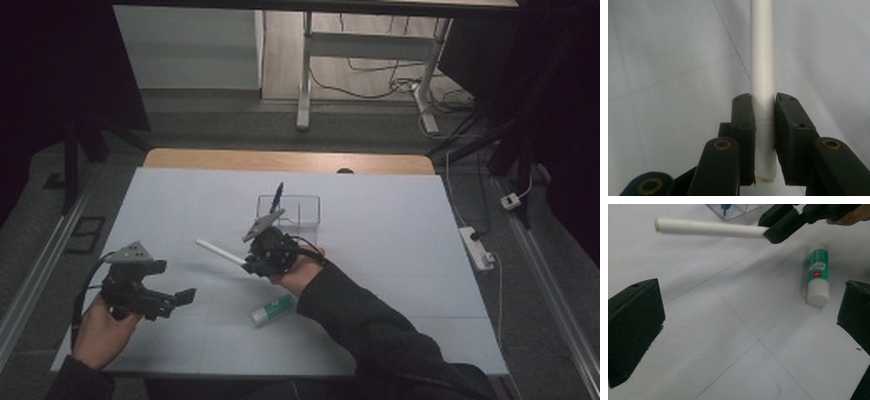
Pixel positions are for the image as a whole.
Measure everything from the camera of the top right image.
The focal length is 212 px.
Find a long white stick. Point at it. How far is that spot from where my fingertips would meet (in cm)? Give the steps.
Where the fingertips would meet: at (761, 112), depth ≈ 11.2 cm
Long white stick: at (762, 56), depth ≈ 9.5 cm
Forward = object depth - fingertip depth = 9.5 - 11.2 = -1.7 cm
Right of the fingertips ≈ -0.1 cm
Down from the fingertips ≈ -2.6 cm
Total distance = √(forward² + right² + down²) = √((-1.7)² + (-0.1)² + (-2.6)²) = 3.1 cm
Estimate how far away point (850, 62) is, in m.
0.17
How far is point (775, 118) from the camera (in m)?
0.09
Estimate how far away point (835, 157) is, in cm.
6.1
